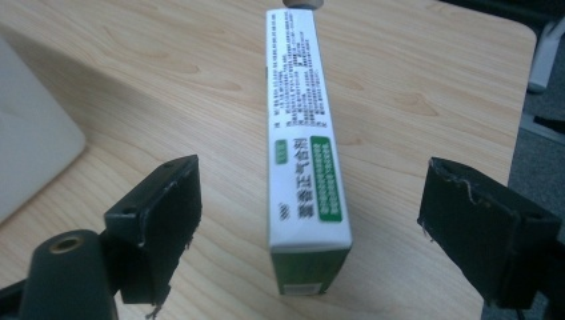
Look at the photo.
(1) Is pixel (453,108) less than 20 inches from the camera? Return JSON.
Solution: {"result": true}
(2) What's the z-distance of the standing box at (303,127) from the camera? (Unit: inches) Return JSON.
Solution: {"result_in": 4.7}
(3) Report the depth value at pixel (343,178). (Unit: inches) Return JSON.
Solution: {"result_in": 8.4}
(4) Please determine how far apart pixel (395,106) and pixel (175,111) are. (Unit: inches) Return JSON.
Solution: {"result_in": 7.5}
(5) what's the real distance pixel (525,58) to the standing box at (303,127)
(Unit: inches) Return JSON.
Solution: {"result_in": 12.1}
